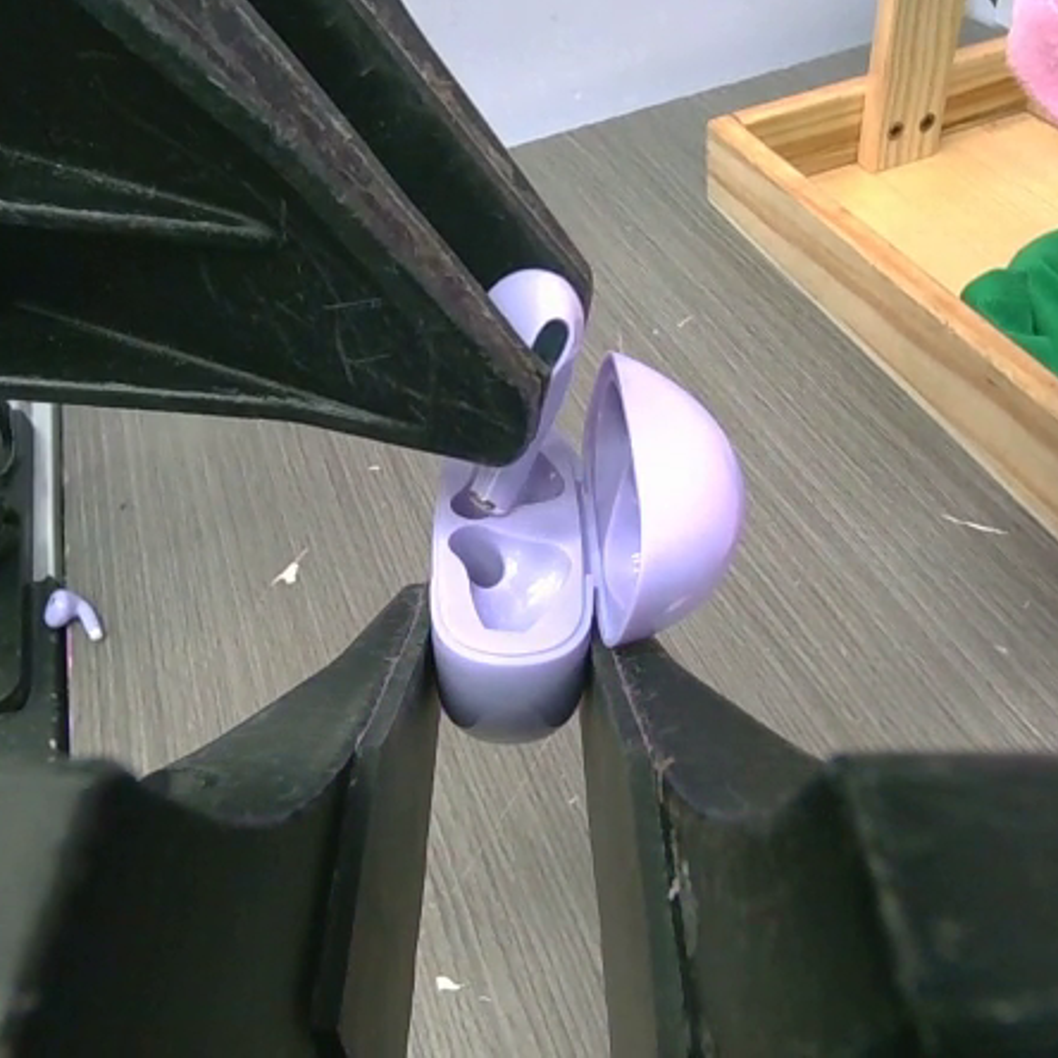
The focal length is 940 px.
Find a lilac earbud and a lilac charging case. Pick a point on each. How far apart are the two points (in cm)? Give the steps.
Lilac earbud: at (67, 606), depth: about 40.5 cm
Lilac charging case: at (613, 539), depth: about 11.9 cm
Offset in the image plane: about 21.4 cm
Depth offset = 40.5 - 11.9 = 28.6 cm
Total distance = sqrt(offset in the image plane^2 + depth offset^2) = sqrt(21.4^2 + 28.6^2) = 35.7 cm
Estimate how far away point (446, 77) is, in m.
0.113
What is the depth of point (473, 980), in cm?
28.9
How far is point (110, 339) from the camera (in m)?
0.115
